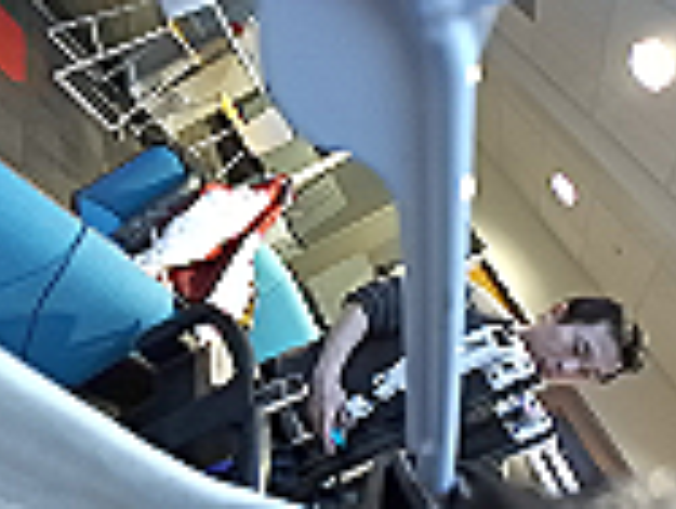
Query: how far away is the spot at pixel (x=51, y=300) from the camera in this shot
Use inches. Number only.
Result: 31.0
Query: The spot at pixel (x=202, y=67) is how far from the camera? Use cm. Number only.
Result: 361.2
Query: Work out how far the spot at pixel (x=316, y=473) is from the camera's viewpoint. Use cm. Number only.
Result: 97.5
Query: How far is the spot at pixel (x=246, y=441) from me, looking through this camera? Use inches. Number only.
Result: 24.7
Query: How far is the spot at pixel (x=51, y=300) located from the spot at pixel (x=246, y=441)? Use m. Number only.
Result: 0.424
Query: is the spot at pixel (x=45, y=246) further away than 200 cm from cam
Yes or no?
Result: No.
